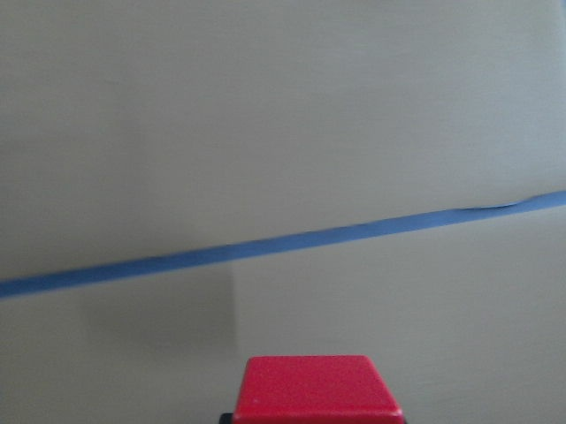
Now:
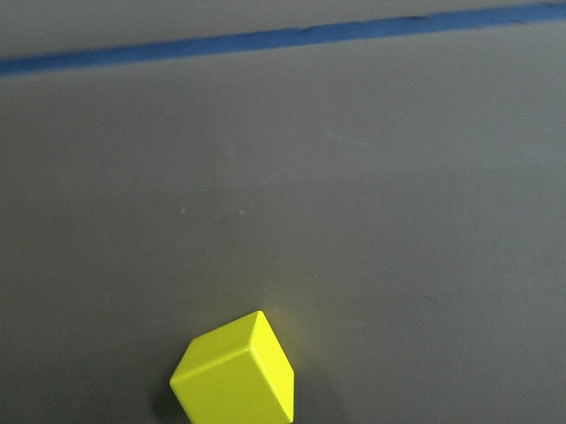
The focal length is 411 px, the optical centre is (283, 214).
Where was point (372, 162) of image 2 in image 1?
out of view
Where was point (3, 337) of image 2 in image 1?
out of view
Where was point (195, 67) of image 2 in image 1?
out of view
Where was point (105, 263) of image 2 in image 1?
out of view
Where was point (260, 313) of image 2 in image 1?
out of view
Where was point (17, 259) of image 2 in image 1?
out of view
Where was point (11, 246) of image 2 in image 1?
out of view
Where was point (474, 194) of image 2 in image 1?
out of view
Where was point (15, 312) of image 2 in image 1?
out of view
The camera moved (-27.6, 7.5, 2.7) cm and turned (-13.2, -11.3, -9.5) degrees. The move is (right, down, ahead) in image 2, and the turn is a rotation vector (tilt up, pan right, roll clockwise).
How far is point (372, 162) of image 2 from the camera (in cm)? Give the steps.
Same point in image 1: out of view, so can't triangulate
Depth by eye ~ 23.3 cm
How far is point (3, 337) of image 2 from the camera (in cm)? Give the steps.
Same point in image 1: out of view, so can't triangulate
Depth by eye ~ 25.9 cm
